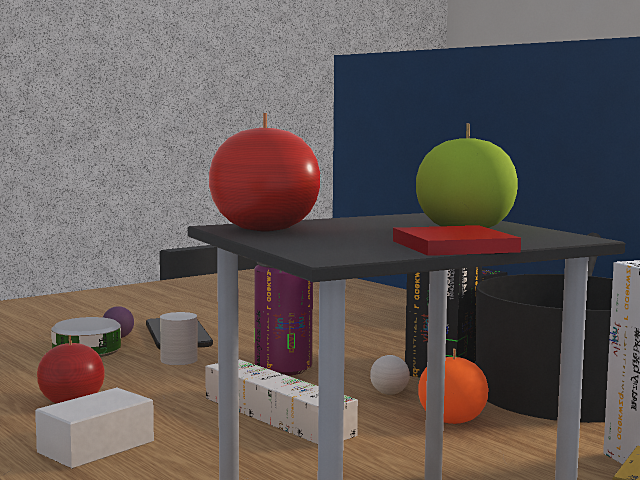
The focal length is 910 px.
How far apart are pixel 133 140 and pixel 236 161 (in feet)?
12.377

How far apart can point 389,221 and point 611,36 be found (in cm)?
366.4

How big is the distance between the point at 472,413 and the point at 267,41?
3.842m

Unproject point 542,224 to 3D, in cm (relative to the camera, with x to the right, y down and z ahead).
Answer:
(36.0, -2.5, 148.1)

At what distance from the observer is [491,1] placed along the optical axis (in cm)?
470.8

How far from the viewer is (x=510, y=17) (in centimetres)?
459.1

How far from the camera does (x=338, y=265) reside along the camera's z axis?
49.8 centimetres

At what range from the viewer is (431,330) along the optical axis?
2.449ft

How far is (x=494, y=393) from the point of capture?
961 mm

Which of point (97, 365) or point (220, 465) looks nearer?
point (220, 465)

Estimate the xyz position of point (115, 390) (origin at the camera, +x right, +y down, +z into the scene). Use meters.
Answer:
(-0.194, 0.143, 0.867)

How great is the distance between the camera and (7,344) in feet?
3.910

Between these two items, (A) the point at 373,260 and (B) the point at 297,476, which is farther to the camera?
(B) the point at 297,476

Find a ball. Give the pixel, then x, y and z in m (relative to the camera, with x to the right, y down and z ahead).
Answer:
[389, 374], at (0.074, 0.143, 0.974)

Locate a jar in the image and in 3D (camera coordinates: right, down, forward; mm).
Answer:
(282,321), at (-43, 93, 1047)

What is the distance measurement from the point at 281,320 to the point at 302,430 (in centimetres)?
20.8

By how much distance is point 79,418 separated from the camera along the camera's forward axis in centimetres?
78.8

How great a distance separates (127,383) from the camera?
102.8 cm

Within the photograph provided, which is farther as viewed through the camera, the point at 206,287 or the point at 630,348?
the point at 206,287
